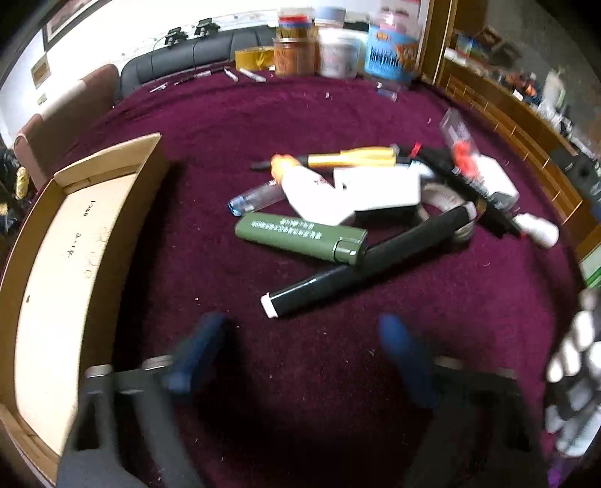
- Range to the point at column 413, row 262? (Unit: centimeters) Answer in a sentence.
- The depth of the point at column 413, row 262 is 14.3 centimeters.
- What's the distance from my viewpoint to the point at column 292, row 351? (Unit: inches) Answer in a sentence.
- The camera is separated from the point at column 292, row 351 by 4.4 inches.
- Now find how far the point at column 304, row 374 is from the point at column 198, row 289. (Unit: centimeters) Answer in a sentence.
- Going straight from the point at column 198, row 289 to the point at column 304, row 374 covers 7.9 centimeters.
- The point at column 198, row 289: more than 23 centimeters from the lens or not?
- No.
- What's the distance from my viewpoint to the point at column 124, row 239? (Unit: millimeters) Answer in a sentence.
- The distance between the lens and the point at column 124, row 239 is 117 millimeters.
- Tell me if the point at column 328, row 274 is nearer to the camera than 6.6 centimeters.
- No.
